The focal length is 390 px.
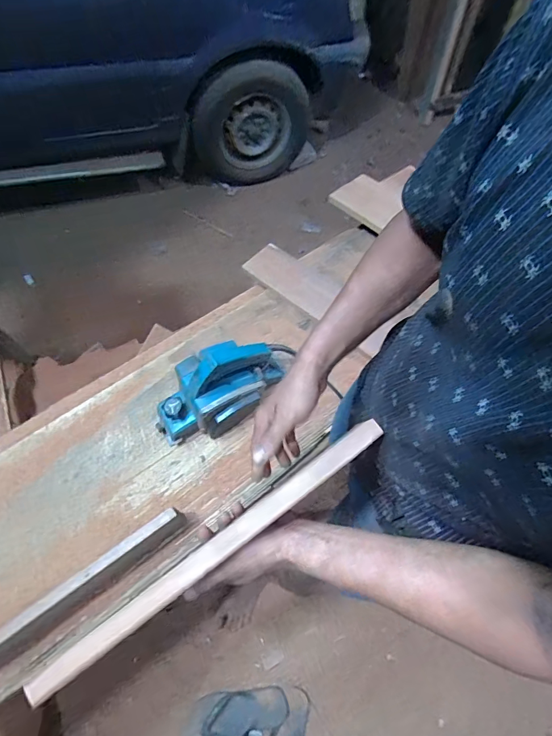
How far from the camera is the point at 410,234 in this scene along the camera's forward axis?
45.5 cm

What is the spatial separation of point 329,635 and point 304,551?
0.96m

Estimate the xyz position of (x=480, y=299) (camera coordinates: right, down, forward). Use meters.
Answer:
(0.144, -0.048, 0.273)

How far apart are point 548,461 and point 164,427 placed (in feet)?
2.15

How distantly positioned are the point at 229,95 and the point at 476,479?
2.20 metres

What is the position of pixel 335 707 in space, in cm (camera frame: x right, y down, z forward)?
(16.5, 94.1, 108.0)

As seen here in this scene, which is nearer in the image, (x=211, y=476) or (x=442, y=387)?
(x=442, y=387)

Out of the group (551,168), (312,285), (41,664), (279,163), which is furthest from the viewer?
(279,163)

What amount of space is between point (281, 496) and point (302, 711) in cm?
104.1

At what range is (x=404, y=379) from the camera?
409 millimetres

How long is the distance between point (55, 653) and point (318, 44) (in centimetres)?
259.4

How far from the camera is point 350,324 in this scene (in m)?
0.47

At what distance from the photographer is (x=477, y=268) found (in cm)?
27.3

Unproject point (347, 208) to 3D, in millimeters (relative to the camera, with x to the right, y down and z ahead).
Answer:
(193, -432, 1055)

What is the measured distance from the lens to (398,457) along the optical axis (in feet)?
1.36

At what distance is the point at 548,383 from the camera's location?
0.23 meters

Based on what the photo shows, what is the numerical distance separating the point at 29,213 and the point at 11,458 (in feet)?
5.75

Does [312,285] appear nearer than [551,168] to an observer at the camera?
No

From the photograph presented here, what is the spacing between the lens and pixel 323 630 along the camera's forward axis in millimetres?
1164

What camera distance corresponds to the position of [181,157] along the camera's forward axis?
6.919 feet

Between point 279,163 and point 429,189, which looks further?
point 279,163

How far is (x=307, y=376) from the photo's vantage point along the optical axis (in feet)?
1.50

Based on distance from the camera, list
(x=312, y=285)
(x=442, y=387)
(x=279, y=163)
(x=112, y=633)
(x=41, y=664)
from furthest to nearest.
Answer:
(x=279, y=163), (x=312, y=285), (x=41, y=664), (x=112, y=633), (x=442, y=387)
